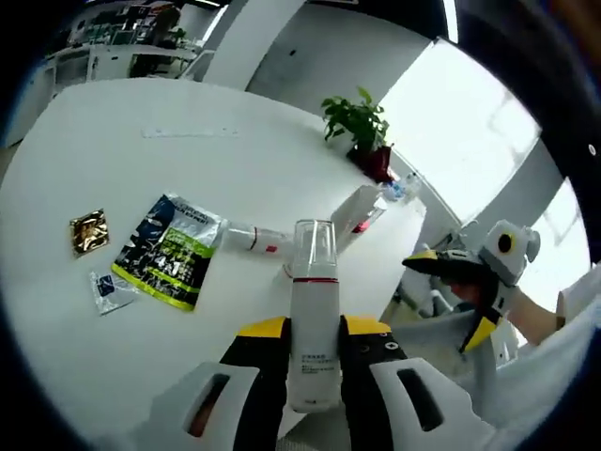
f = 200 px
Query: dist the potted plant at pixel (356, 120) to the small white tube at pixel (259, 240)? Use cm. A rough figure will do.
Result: Best guess: 80 cm.
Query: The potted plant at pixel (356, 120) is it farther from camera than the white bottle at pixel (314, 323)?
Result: yes
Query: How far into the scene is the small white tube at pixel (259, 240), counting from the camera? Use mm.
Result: About 282 mm from the camera.
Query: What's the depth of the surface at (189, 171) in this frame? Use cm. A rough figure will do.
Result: Looks like 32 cm.
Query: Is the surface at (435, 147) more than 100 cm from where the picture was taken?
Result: yes
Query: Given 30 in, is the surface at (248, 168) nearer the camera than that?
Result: yes
